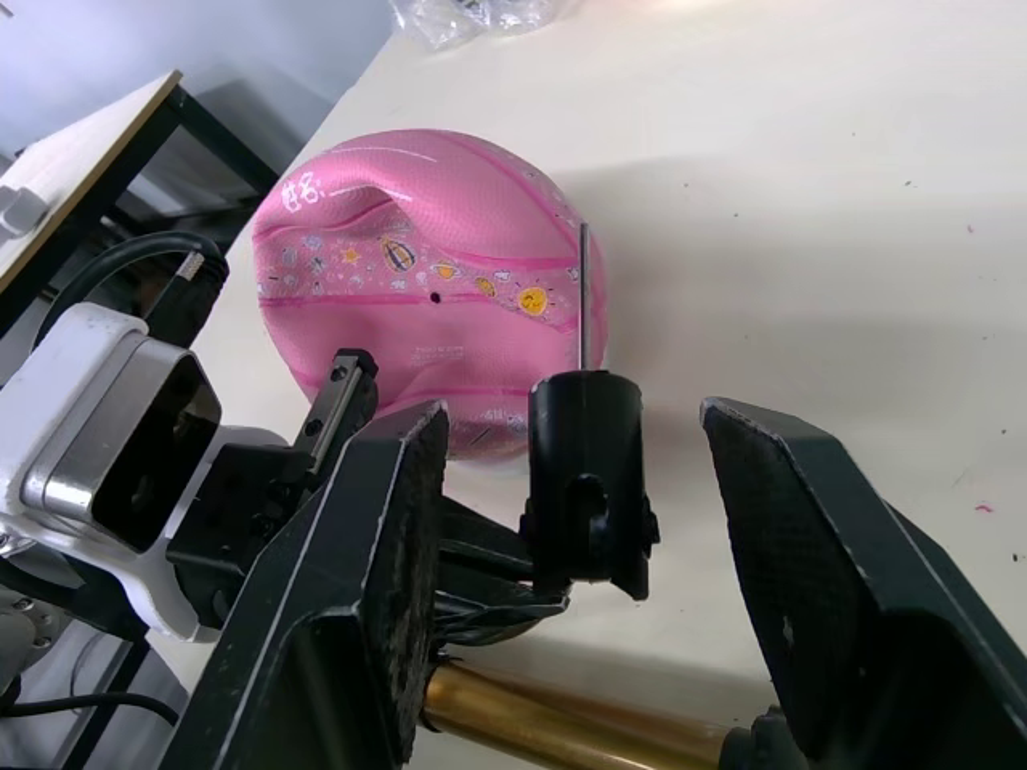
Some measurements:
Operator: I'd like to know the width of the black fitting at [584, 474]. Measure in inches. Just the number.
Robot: 0.7
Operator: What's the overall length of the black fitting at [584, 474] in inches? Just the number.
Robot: 1.3
